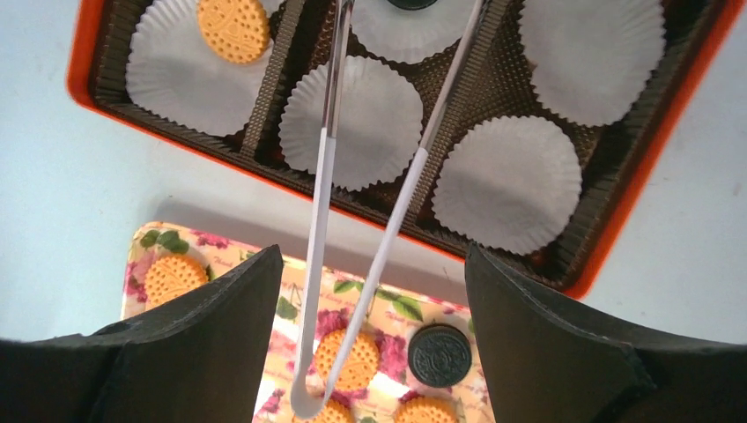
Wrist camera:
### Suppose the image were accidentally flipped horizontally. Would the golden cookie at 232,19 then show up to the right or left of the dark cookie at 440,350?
right

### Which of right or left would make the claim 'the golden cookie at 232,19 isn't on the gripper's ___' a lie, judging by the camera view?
left

